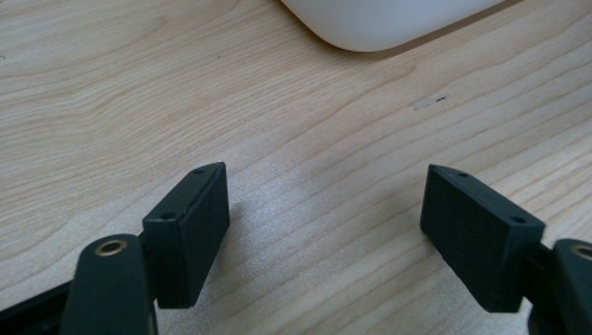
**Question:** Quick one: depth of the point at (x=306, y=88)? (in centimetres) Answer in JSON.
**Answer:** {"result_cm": 13.7}

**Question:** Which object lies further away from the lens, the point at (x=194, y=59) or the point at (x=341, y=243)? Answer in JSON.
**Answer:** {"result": "point at (x=194, y=59)"}

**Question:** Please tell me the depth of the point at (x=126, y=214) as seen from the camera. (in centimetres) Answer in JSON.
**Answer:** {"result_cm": 10.8}

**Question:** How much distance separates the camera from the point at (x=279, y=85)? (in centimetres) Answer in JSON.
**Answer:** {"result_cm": 13.8}

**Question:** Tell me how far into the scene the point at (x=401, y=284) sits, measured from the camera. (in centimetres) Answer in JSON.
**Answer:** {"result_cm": 9.7}

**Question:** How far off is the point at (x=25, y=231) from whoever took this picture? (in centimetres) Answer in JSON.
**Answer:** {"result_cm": 10.5}

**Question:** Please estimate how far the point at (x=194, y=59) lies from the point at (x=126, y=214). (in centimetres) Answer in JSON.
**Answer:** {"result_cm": 7.9}

